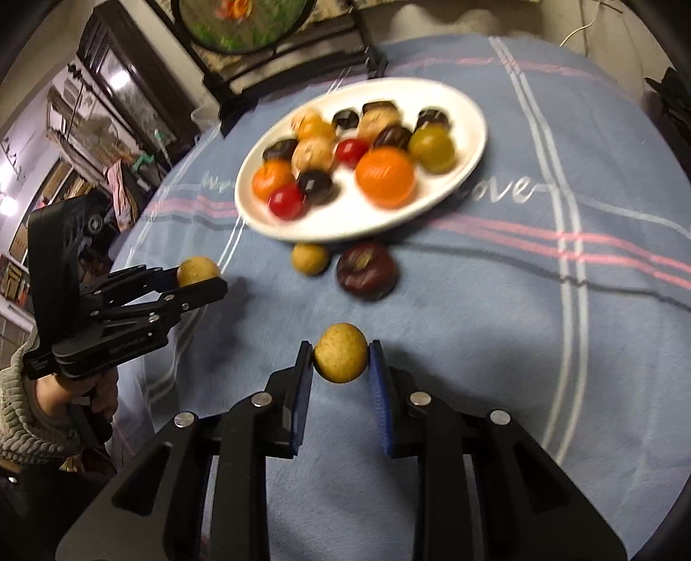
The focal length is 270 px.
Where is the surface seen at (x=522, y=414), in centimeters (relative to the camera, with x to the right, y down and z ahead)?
(9.6, 7.1, 10.5)

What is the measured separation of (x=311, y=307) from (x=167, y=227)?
0.332m

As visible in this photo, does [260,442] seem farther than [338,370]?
No

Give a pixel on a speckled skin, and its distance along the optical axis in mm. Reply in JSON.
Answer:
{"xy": [340, 352], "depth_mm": 110}

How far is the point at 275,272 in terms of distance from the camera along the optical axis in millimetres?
227

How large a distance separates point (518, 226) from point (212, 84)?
24.30 inches

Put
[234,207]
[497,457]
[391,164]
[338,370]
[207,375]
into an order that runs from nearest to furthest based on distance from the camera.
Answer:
[497,457], [338,370], [391,164], [207,375], [234,207]

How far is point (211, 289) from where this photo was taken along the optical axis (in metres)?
0.181

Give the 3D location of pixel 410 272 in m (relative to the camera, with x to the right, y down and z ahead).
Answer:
(0.045, -0.006, 0.173)

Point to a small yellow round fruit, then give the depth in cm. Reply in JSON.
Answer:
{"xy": [310, 257], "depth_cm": 19.4}

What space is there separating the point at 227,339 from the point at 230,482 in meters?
0.187

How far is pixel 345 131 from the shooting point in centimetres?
27.7

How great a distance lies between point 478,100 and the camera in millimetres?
220

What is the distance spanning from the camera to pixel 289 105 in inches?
15.84

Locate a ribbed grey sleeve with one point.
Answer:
(26, 409)

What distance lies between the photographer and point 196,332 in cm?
23.1

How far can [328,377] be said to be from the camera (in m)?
0.111

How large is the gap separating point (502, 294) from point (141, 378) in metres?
0.354

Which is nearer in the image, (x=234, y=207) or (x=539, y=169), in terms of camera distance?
(x=539, y=169)

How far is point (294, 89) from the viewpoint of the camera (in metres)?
0.446
